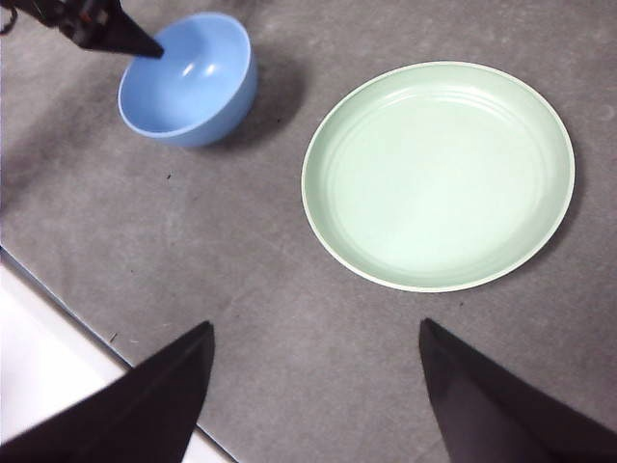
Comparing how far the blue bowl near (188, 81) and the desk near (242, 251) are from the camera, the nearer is the desk.
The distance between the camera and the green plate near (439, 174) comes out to 350 mm.
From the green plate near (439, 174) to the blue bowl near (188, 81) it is 282 mm.
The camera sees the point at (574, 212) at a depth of 315 mm.
